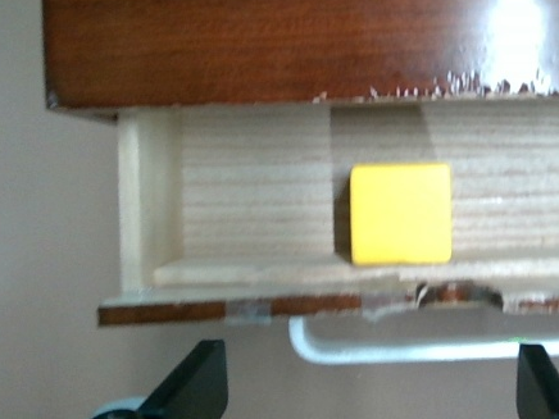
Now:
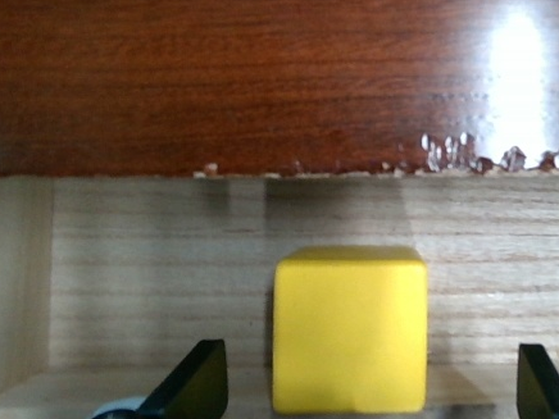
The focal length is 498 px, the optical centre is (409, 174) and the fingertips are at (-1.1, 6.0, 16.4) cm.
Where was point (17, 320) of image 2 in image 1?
[168, 219]
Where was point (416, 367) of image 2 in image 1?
[445, 234]
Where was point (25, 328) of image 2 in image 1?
[172, 225]
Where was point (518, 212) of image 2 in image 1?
[511, 139]
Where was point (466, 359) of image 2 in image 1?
[477, 245]
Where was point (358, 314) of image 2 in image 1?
[405, 199]
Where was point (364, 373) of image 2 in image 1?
[411, 238]
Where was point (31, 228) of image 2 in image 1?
[172, 158]
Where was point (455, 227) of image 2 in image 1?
[466, 151]
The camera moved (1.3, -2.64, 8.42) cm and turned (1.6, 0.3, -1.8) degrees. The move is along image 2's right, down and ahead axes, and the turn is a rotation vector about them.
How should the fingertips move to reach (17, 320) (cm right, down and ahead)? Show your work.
Match in image 1: (168, 219)
Lens distortion: small
With the camera's turn undone = (168, 219) rotated by (-1.6, -0.3, 1.8) degrees = (163, 226)
Disparity in x = 163 - 17 = 146 px
Pixels from centre = 163 - 409 = -246 px
Depth = (focal length * move right - pixels from centre * move ahead) / disparity = (498 * 1.3 - (-246) * 8.42) / 146 = (647.4 - (-2071.32)) / 146 = 2718.72 / 146 = 18.6 cm
Right of the camera ~ -14.8 cm
Down from the camera ~ 5.5 cm
Offset = (right, down, depth) - fingertips = (-14.8, 5.5, 18.6) - (-1.1, 6.0, 16.4) = (-13.7, -0.5, 2.2) cm
Is that point where the fingertips would close? no
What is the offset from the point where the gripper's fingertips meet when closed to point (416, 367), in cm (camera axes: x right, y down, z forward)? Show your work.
Match in image 1: (445, 234)
Lens distortion: small
With the camera's turn undone = (445, 234) rotated by (-1.6, -0.3, 1.8) degrees = (440, 249)
Disparity in y = 249 - 367 = -118 px
Pixels from centre = 249 - 174 = 75 px
Depth = (focal length * move down - pixels from centre * move ahead) / disparity = (498 * (-2.64) - 75 * 8.42) / (-118) = (-1314.72 - 631.5) / (-118) = -1946.22 / (-118) = 16.5 cm
Right of the camera = (x - centre x) * depth / focal length = (416 - 409) * 16.5 / 498 = 0.2 cm
Down from the camera = (y - centre y) * depth / focal length = (367 - 174) * 16.5 / 498 = 6.4 cm
Offset = (right, down, depth) - fingertips = (0.2, 6.4, 16.5) - (-1.1, 6.0, 16.4) = (1.3, 0.4, 0.1) cm
Is that point where the fingertips would close? yes
